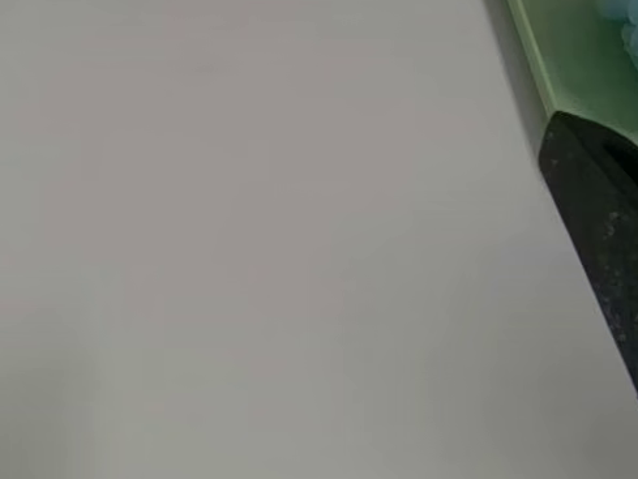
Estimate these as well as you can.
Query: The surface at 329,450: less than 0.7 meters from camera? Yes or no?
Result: yes
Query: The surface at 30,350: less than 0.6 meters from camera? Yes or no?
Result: yes
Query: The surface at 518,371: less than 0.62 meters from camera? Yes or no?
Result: yes
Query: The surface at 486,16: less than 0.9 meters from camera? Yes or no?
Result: yes
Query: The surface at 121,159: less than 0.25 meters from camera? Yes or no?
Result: no
